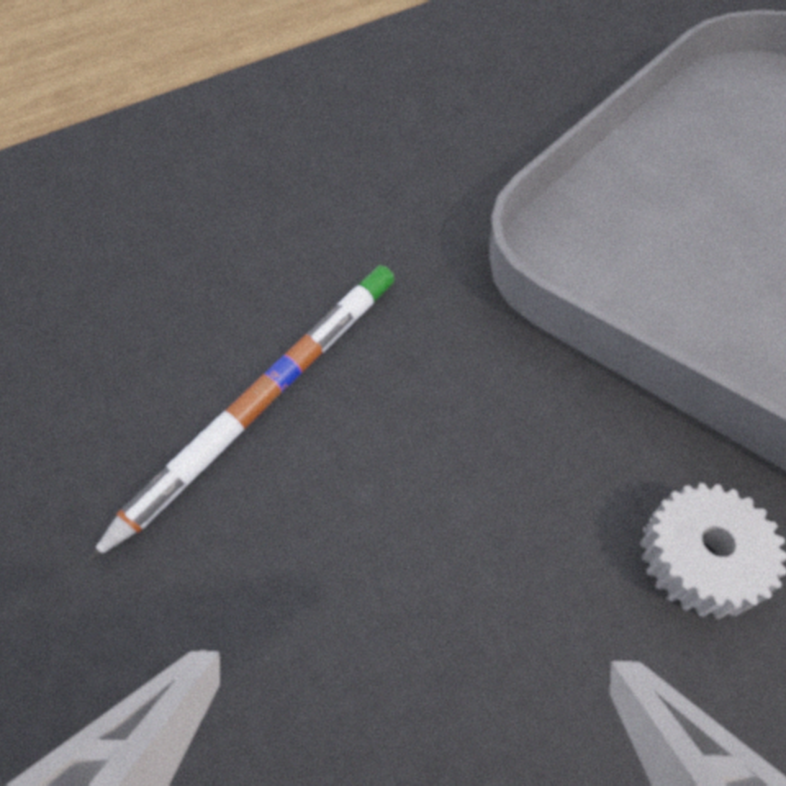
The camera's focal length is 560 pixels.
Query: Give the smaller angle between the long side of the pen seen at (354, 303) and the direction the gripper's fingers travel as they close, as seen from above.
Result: 53°.
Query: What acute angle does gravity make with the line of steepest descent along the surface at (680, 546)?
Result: 90°.
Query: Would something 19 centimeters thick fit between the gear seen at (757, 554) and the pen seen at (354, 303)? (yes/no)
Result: No.
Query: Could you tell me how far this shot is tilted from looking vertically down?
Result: 34°.
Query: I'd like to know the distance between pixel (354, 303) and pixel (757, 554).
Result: 16 centimeters.
